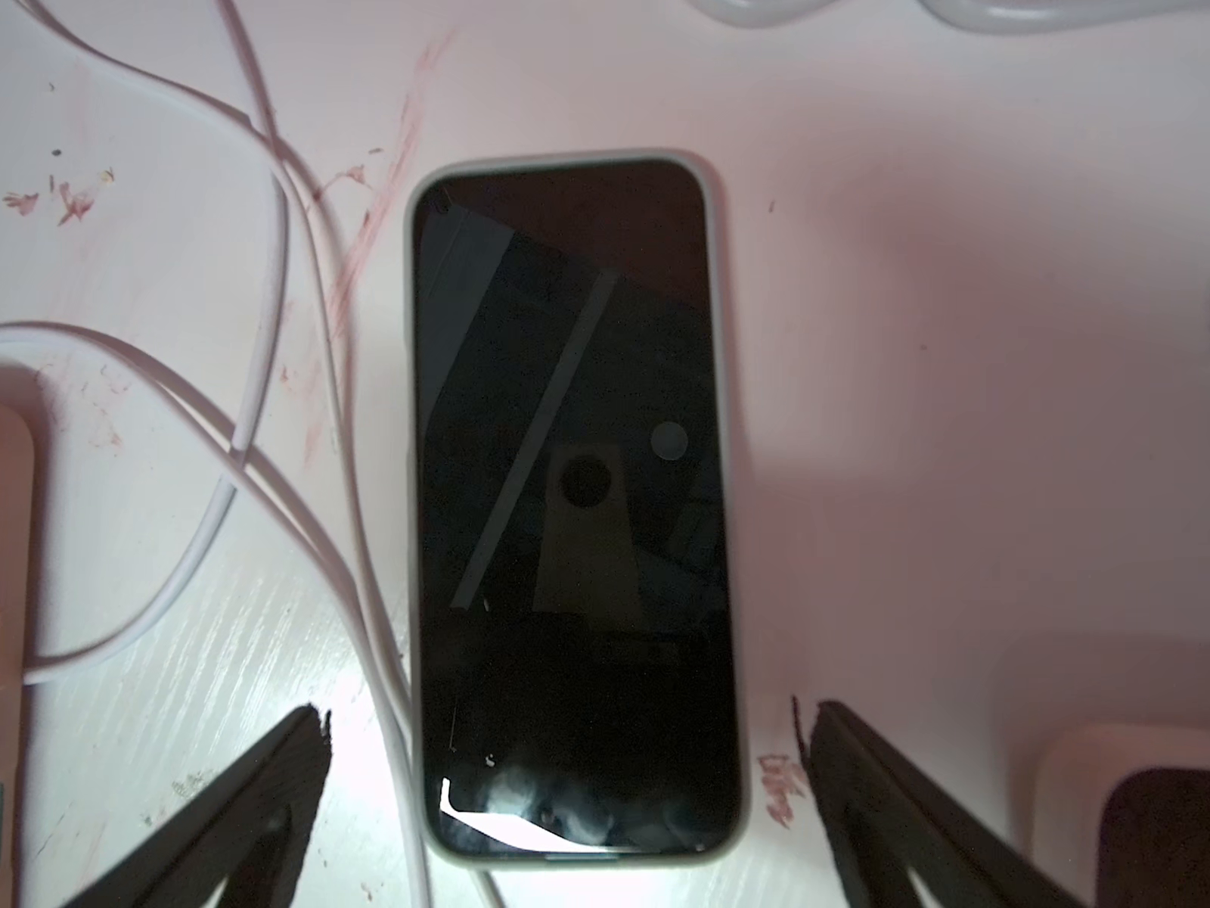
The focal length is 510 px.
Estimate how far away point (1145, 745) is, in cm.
10.0
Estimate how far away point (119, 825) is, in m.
0.13
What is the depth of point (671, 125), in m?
0.13
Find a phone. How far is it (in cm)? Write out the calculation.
Position in the image: (576, 742)
Edge pixels: (412, 521), (724, 503)
Span in pixels = √((724 - 412)² + (521 - 503)²) = 313 px
Real span ≈ 7.3 cm
Distance = focal length · real span / span in pixels = 510 · 7.3 / 313 = 11.9 cm
